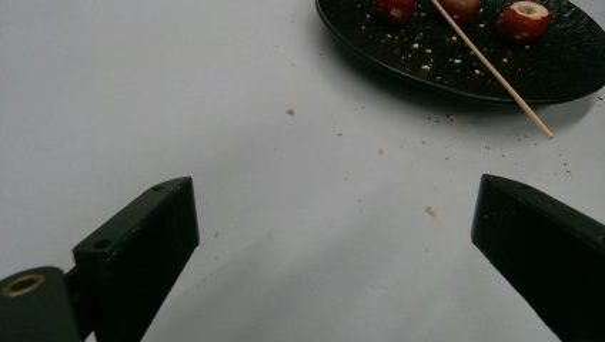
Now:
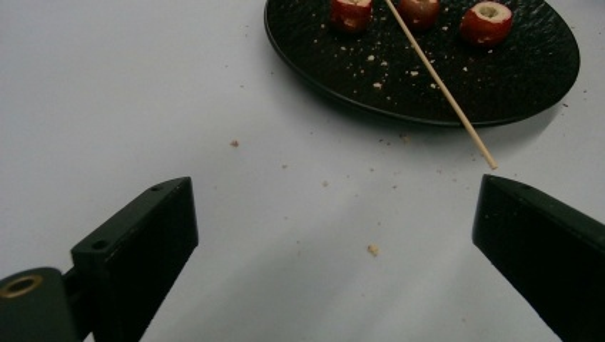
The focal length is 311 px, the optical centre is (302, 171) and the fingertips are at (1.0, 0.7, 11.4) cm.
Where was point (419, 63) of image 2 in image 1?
[461, 53]
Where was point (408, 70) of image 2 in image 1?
[452, 58]
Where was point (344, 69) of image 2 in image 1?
[392, 52]
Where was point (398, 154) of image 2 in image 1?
[447, 131]
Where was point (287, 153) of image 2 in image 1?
[341, 123]
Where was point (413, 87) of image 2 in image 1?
[458, 72]
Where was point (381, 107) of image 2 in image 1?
[434, 82]
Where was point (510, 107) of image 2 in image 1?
[555, 91]
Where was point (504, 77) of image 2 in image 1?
[543, 68]
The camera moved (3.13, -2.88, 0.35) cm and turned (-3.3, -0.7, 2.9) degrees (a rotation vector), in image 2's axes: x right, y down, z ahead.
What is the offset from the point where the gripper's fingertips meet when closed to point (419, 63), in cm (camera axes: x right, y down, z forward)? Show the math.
Same point in image 1: (461, 53)
Lens distortion: small
Corrected for the turn = (461, 53) rotated by (3.3, 0.7, -2.9) degrees = (463, 23)
Parallax in x = 463 - 419 = 44 px
Pixels from centre = 463 - 302 = 161 px
Depth = (focal length * move right - pixels from centre * move ahead) / parallax = (311 * 3.13 - 161 * 0.35) / 44 = (973.43 - 56.35) / 44 = 917.08 / 44 = 20.8 cm
Right of the camera = (x - centre x) * depth / focal length = (419 - 302) * 20.8 / 311 = 7.8 cm
Down from the camera = (y - centre y) * depth / focal length = (63 - 171) * 20.8 / 311 = -7.2 cm
From the fingertips = (right, down, depth) - fingertips = (7.8, -7.2, 20.8) - (1.0, 0.7, 11.4) = (6.8, -7.9, 9.4) cm
Between the fingers? no
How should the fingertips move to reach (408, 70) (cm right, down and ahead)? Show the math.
Same point in image 1: (452, 58)
Lens distortion: small
Corrected for the turn = (452, 58) rotated by (3.3, 0.7, -2.9) degrees = (454, 29)
Parallax in x = 454 - 408 = 46 px
Pixels from centre = 454 - 302 = 152 px
Depth = (focal length * move right - pixels from centre * move ahead) / parallax = (311 * 3.13 - 152 * 0.35) / 46 = (973.43 - 53.2) / 46 = 920.23 / 46 = 20.0 cm
Right of the camera = (x - centre x) * depth / focal length = (408 - 302) * 20.0 / 311 = 6.8 cm
Down from the camera = (y - centre y) * depth / focal length = (70 - 171) * 20.0 / 311 = -6.5 cm
From the fingertips = (right, down, depth) - fingertips = (6.8, -6.5, 20.0) - (1.0, 0.7, 11.4) = (5.8, -7.2, 8.6) cm
Between the fingers? no
